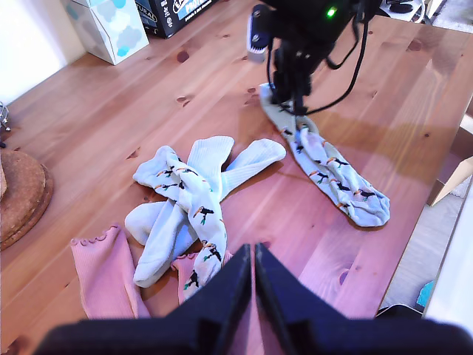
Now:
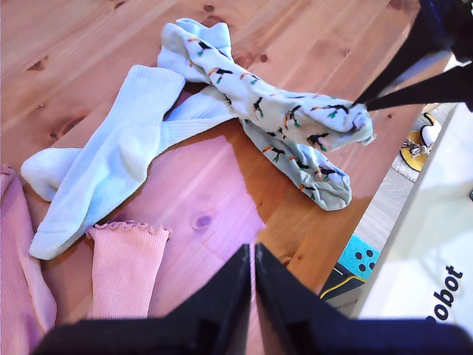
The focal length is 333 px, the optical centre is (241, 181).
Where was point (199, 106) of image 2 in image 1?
[249, 155]
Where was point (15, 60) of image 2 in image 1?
[118, 153]
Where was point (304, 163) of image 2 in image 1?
[344, 185]
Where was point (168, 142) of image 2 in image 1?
[228, 187]
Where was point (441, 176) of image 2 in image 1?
out of view
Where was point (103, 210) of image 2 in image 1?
[184, 245]
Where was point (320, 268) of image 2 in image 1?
[379, 276]
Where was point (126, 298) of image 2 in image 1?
hidden
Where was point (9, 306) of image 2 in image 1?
hidden
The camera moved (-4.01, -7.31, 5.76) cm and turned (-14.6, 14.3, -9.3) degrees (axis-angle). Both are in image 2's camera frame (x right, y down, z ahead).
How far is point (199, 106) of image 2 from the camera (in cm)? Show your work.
Match in image 1: (249, 155)
Lens distortion: small
With the camera's turn undone = (249, 155) rotated by (14.6, -14.3, 9.3) degrees = (174, 59)
Disparity in y = 59 - 106 = -47 px
Pixels from centre = 59 - 181 = -122 px
Depth = (focal length × move down - pixels from centre × move ahead) / disparity = (333 × (-7.31) - (-122) × 5.76) / (-47) = (-2434.23 - (-702.72)) / (-47) = -1731.51 / (-47) = 36.8 cm
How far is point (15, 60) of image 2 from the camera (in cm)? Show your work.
Match in image 1: (118, 153)
Lens distortion: small
With the camera's turn undone = (118, 153) rotated by (14.6, -14.3, 9.3) degrees = (14, 21)
Disparity in y = 21 - 60 = -39 px
Pixels from centre = 21 - 181 = -160 px
Depth = (focal length × move down - pixels from centre × move ahead) / disparity = (333 × (-7.31) - (-160) × 5.76) / (-39) = (-2434.23 - (-921.6)) / (-39) = -1512.63 / (-39) = 38.8 cm
